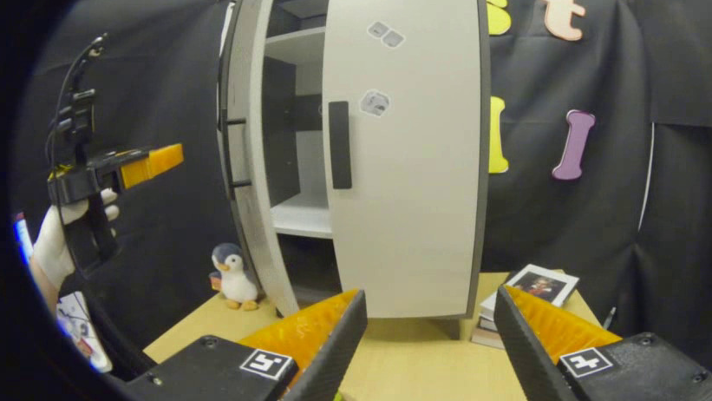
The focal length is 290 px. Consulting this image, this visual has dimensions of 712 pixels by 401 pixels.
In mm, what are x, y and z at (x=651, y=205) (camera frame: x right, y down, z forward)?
(1028, 43, 557)

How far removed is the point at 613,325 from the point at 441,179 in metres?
1.280

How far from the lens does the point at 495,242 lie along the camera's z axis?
3.111 feet

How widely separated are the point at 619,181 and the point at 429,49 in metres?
0.913

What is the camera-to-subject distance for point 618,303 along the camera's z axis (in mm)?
730

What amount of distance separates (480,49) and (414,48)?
0.343 feet

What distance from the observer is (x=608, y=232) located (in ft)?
2.414

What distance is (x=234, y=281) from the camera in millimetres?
744

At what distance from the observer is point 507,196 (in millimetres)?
873

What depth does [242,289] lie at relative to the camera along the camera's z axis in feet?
2.484

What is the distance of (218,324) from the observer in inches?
27.29

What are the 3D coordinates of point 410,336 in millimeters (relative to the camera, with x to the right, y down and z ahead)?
(121, 407, 641)

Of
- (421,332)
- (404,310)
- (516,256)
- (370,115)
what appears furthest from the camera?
(516,256)

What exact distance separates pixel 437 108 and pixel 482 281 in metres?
0.743

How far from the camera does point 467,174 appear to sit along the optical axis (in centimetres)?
41.3

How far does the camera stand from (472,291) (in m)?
0.479

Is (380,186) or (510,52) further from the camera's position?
(510,52)

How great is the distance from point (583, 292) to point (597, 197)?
52.2cm

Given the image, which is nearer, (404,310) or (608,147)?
(404,310)

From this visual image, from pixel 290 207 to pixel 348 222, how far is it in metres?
0.271

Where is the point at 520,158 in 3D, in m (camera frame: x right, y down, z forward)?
(0.557, -0.162, 0.816)

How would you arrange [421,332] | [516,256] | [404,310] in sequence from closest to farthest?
[404,310] → [421,332] → [516,256]
